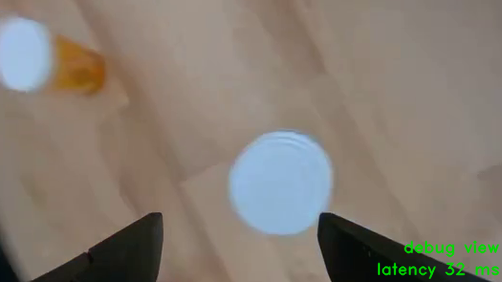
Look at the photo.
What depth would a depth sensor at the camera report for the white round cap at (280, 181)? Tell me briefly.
The white round cap at (280, 181) appears at a camera distance of 13.3cm.
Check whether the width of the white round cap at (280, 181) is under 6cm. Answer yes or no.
yes
